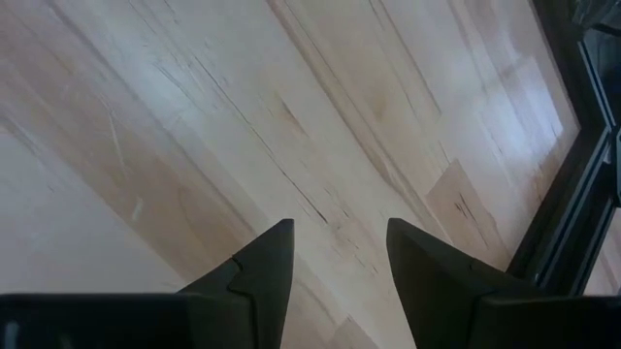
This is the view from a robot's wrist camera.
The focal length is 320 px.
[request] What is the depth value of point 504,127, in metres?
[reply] 0.257 metres
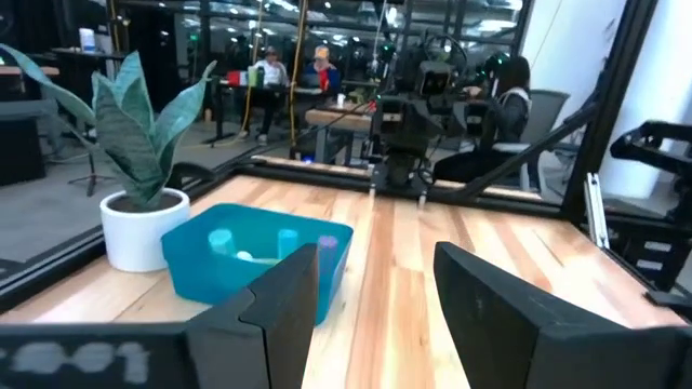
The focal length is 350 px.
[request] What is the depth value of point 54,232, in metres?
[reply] 2.121 metres
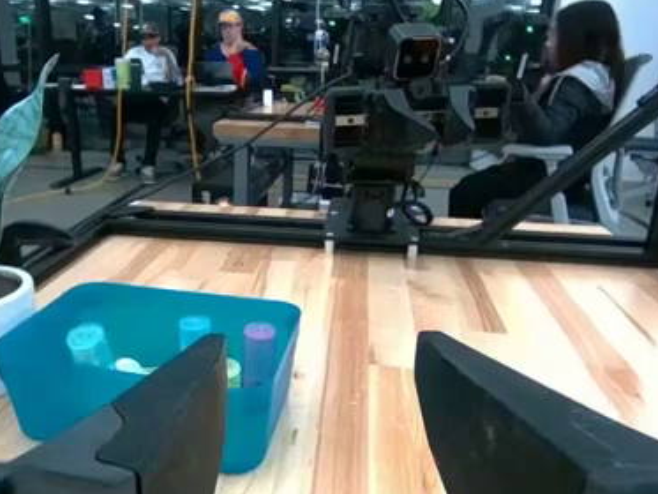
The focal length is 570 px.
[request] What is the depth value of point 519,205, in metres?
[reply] 0.767 metres
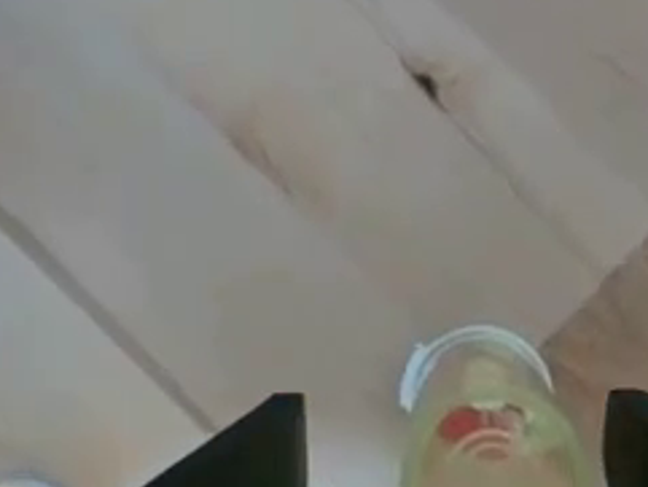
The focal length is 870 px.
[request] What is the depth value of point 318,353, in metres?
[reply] 0.166 metres
